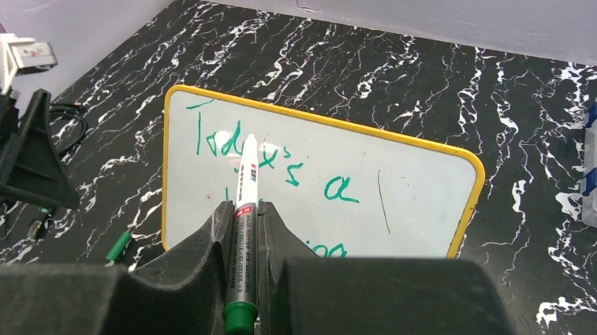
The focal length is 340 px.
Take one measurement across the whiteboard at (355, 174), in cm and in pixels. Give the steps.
Physical size ≈ 30.2 cm
Edge pixels: (163, 167), (483, 180)
Size in the image = √((483 - 163)² + (180 - 167)²) = 320 px
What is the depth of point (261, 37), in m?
0.722
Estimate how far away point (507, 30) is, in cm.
57.6
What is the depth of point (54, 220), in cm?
50.8
